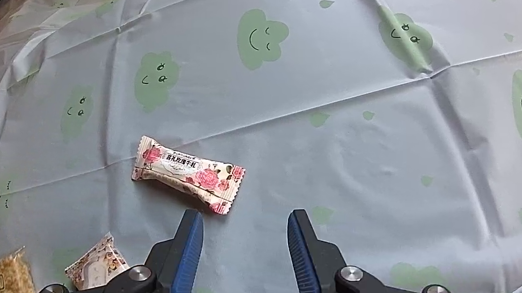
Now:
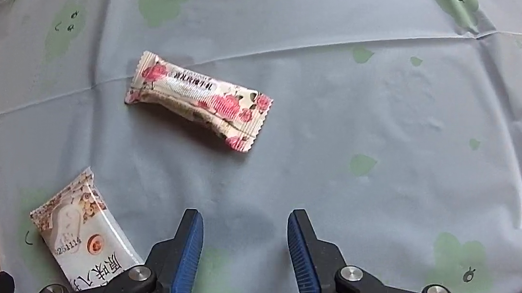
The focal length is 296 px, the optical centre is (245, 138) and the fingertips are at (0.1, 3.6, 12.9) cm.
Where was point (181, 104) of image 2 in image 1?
[174, 181]
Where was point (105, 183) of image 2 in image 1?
[122, 244]
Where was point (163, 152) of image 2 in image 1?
[164, 217]
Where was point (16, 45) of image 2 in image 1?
[35, 126]
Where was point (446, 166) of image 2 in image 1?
[398, 206]
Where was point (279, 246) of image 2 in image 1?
[260, 284]
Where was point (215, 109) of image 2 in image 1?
[199, 183]
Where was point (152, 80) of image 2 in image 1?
[150, 162]
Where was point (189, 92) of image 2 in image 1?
[179, 170]
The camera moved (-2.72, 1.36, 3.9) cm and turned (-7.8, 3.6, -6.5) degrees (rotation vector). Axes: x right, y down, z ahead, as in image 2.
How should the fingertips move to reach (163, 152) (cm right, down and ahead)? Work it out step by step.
In image 1: (164, 217)
Lens distortion: too large to triangulate
Depth ≈ 15.4 cm
Right of the camera ≈ -4.4 cm
Down from the camera ≈ 0.8 cm
From the fingertips = (right, down, depth) − fingertips = (-4.4, 0.8, 15.4) − (0.1, 3.6, 12.9) = (-4.5, -2.8, 2.5) cm
Would the fingertips close on that exact spot? no
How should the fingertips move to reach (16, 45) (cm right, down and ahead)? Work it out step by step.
In image 1: (35, 126)
Lens distortion: too large to triangulate
Depth ≈ 20.9 cm
Right of the camera ≈ -21.9 cm
Down from the camera ≈ -8.8 cm
From the fingertips = (right, down, depth) − fingertips = (-21.9, -8.8, 20.9) − (0.1, 3.6, 12.9) = (-22.0, -12.4, 8.0) cm
Would the fingertips close on that exact spot? no
